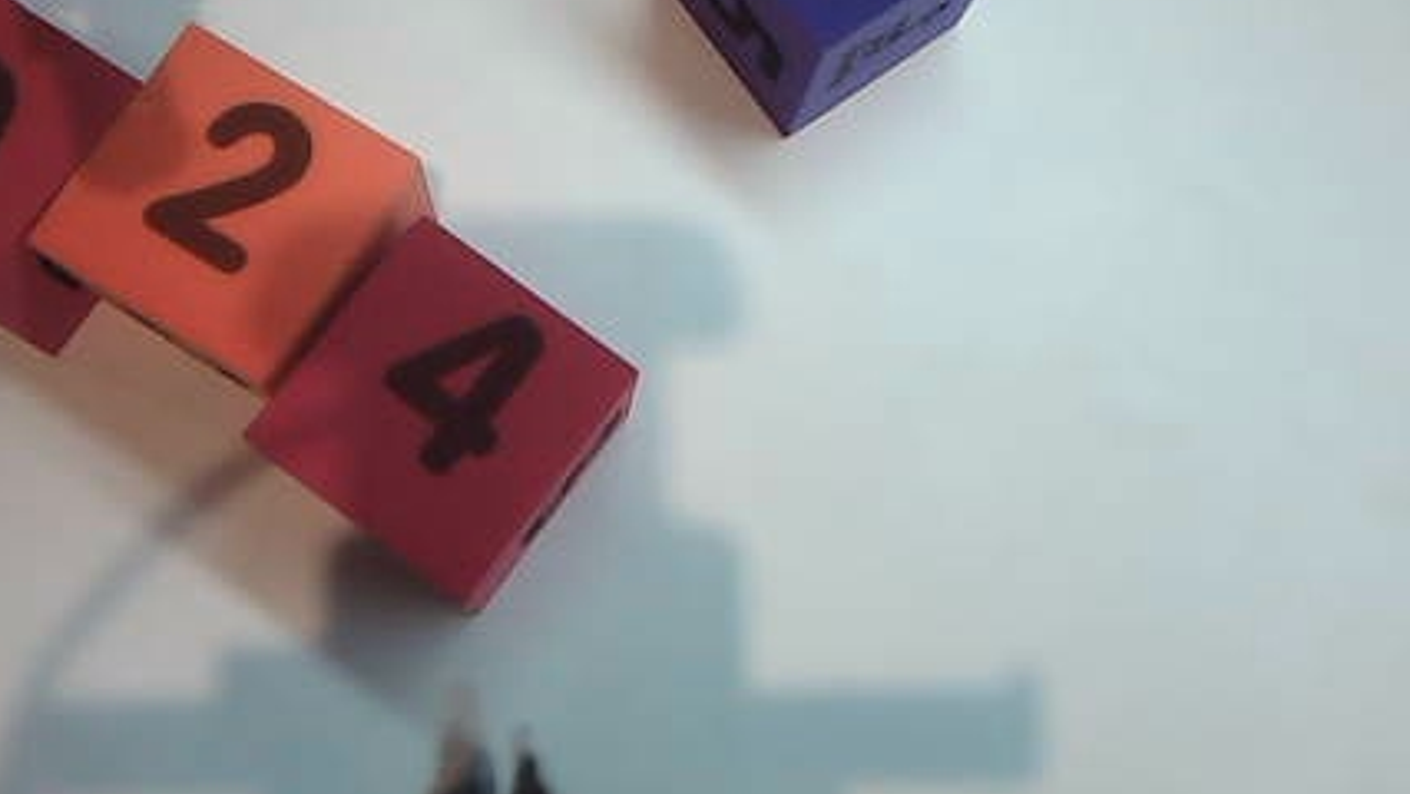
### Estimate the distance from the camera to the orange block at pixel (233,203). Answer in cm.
27.2

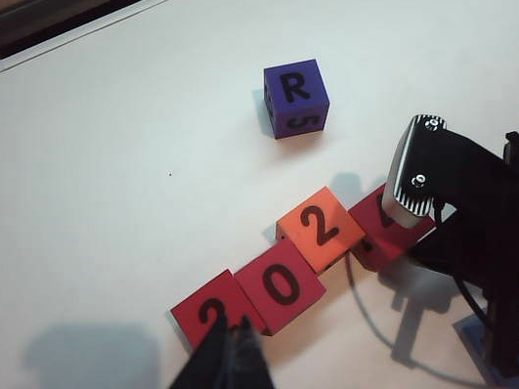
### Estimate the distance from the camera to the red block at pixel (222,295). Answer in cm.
32.8

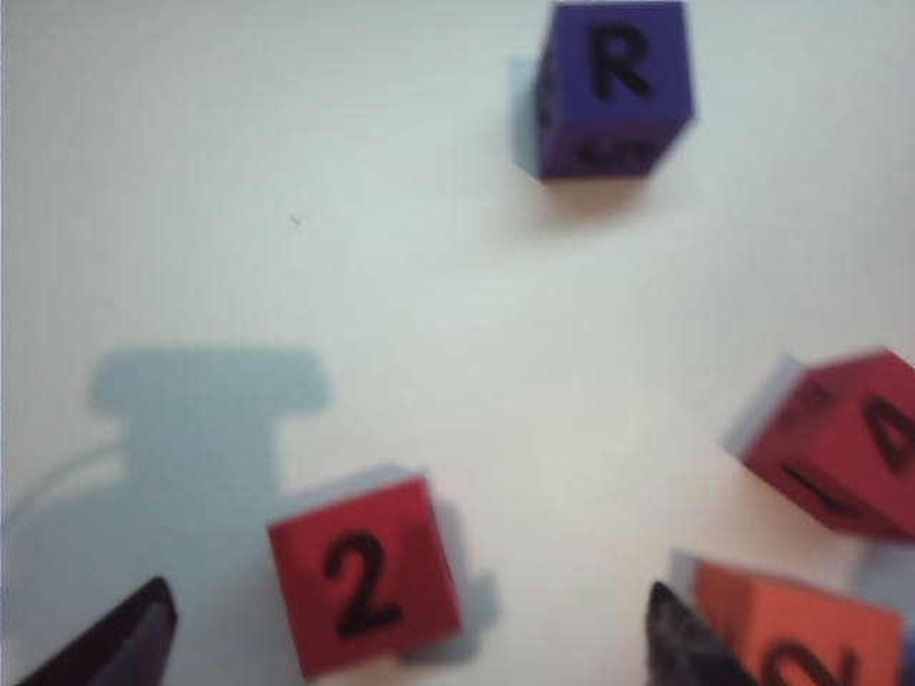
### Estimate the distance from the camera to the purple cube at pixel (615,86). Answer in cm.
23.8

